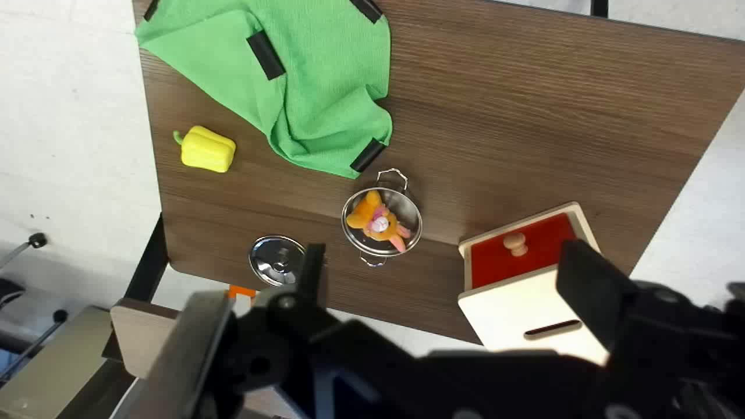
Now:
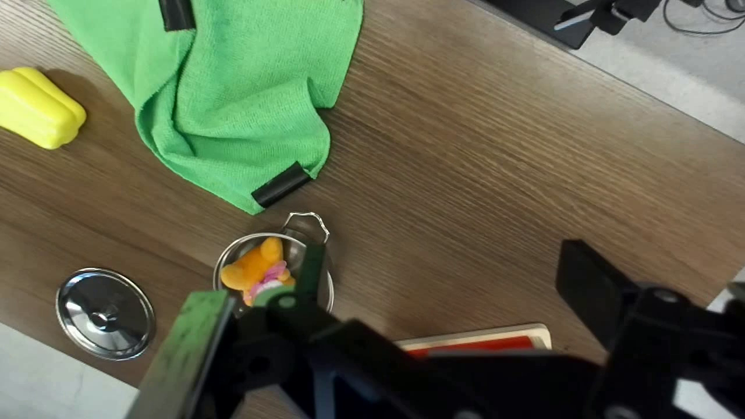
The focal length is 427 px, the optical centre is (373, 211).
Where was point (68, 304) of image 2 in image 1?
[257, 261]
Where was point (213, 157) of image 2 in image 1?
[320, 149]
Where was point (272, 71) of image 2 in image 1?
[341, 84]
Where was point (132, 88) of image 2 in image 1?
[260, 122]
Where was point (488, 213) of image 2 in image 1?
[513, 136]
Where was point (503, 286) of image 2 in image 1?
[538, 182]
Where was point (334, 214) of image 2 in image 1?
[407, 164]
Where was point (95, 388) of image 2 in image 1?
hidden
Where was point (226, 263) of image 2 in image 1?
[347, 214]
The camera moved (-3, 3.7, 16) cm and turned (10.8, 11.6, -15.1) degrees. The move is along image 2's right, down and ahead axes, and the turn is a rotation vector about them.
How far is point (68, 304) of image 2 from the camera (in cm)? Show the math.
Match in image 1: (257, 261)
Lens distortion: small
Without the rotation = (257, 261) rotated by (-10.8, -11.6, 15.1) degrees = (130, 304)
Shift in x = 130 - 68 = 62 px
Pixels from centre = 130 - 373 = -243 px
Depth = (focal length * move right - pixels from centre * move ahead) / shift = (427 * (-3) - (-243) * 16) / 62 = (-1281 - (-3888)) / 62 = 2607 / 62 = 42.0 cm
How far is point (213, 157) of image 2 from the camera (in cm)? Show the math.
Match in image 1: (320, 149)
Lens distortion: small
Without the rotation = (320, 149) rotated by (-10.8, -11.6, 15.1) degrees = (239, 205)
Shift in y = 205 - 157 = 48 px
Pixels from centre = 205 - 211 = -6 px
Depth = (focal length * move down - pixels from centre * move ahead) / shift = (427 * 3.7 - (-6) * 16) / 48 = (1579.9 - (-96)) / 48 = 1675.9 / 48 = 34.9 cm
